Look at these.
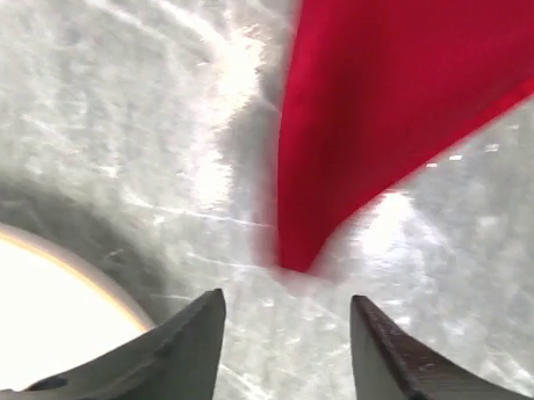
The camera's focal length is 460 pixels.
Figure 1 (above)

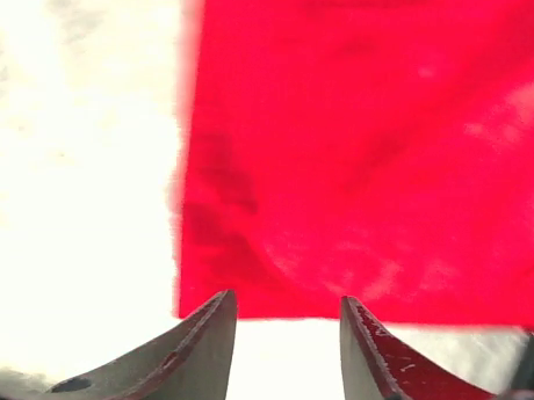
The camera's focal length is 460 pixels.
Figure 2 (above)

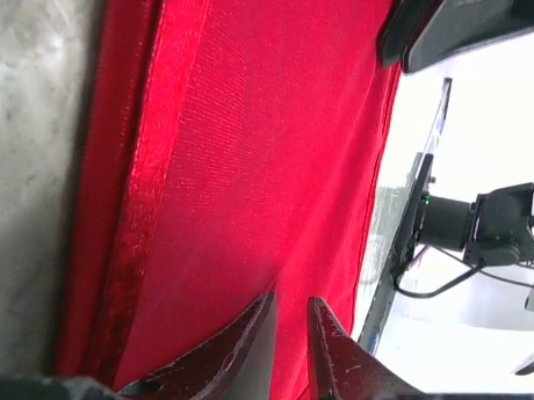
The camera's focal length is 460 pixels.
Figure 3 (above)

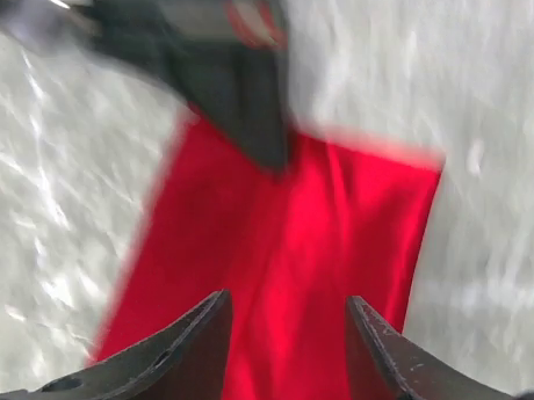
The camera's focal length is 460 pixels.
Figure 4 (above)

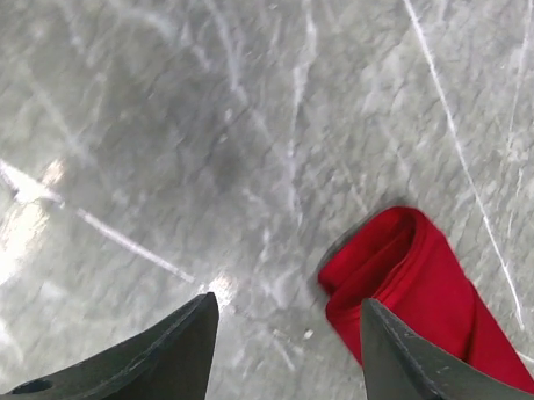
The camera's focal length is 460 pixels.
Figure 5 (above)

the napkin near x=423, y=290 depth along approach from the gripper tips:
7.2 centimeters
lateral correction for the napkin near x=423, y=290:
Right
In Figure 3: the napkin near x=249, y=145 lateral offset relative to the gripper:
Left by 0.9 centimeters
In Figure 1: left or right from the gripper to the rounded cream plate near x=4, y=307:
Left
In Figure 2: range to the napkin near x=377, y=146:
23.7 centimeters
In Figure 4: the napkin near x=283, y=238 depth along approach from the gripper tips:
9.7 centimeters
